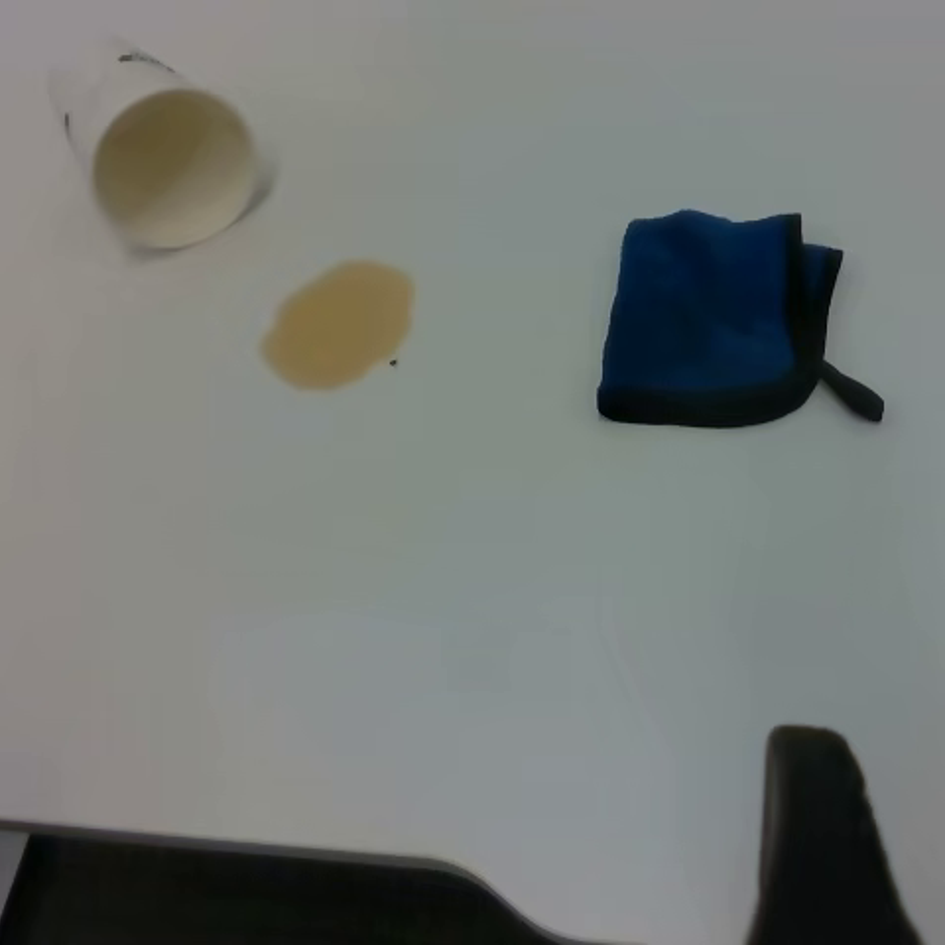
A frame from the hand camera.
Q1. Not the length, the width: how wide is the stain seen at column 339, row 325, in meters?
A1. 0.085 m

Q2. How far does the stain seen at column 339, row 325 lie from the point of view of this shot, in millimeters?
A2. 623 mm

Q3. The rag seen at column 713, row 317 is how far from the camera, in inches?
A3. 23.3 in

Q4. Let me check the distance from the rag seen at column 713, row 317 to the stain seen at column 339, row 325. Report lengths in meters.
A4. 0.193 m

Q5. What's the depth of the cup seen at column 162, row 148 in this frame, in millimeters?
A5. 637 mm

